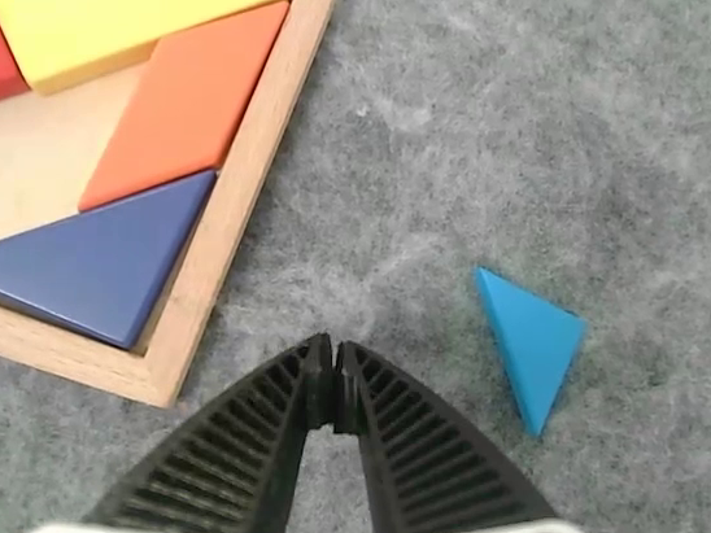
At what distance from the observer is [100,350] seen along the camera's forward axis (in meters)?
0.143

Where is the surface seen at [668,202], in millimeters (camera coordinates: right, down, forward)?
(96, -20, 177)

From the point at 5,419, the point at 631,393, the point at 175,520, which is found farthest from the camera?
the point at 631,393

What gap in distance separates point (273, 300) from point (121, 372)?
41mm

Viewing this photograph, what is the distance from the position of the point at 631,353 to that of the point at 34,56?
0.179 m

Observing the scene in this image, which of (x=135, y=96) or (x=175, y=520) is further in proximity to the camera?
(x=135, y=96)

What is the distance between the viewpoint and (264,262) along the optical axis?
15.9 cm

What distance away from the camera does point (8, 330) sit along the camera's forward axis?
142 mm

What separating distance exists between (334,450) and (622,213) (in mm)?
110

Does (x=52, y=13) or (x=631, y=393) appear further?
(x=631, y=393)

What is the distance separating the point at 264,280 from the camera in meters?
0.158

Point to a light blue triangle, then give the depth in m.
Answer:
(530, 339), 0.162 m

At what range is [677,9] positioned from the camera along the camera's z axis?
184 millimetres

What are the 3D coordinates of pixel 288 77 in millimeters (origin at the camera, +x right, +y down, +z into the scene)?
(-18, -50, 155)

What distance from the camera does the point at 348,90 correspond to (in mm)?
166

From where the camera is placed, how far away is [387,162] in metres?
0.166

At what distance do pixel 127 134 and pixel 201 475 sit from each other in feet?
0.305

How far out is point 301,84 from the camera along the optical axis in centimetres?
15.9
